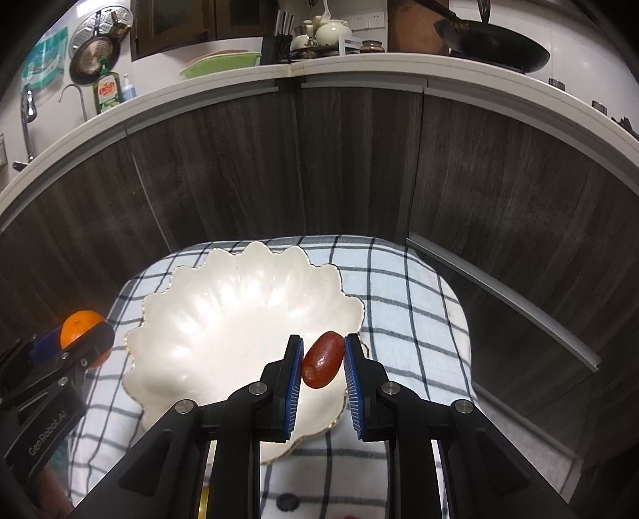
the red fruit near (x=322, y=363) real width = 0.017 m
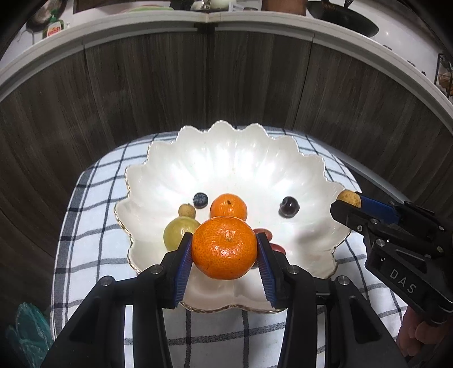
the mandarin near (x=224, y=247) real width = 0.041 m
